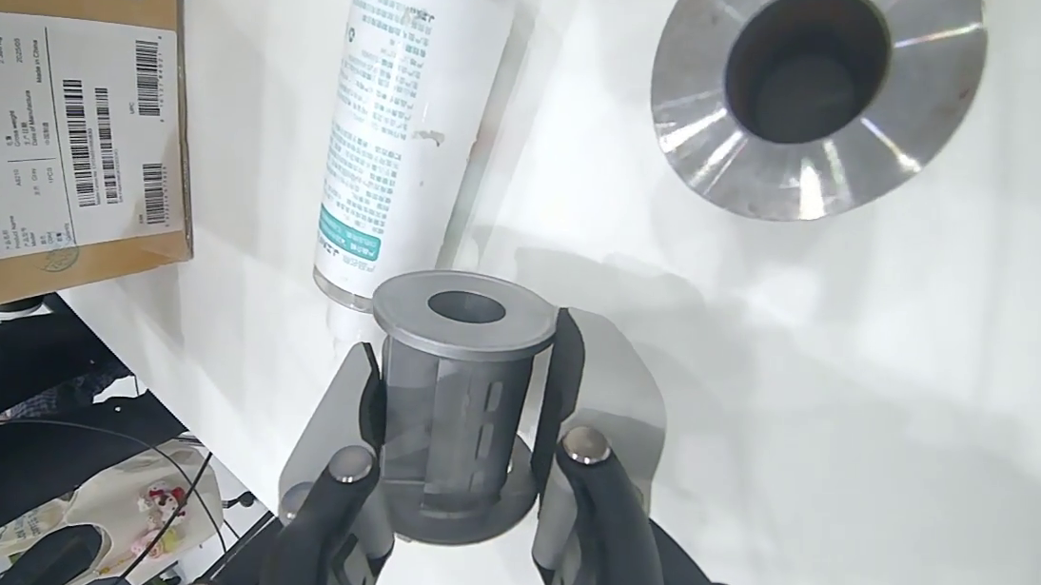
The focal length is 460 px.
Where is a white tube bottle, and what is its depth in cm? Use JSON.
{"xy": [429, 24], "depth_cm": 9.8}
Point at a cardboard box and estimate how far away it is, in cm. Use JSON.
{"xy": [49, 101], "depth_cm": 18.1}
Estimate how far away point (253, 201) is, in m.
0.221
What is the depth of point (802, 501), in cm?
12.0
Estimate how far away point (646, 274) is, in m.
0.125
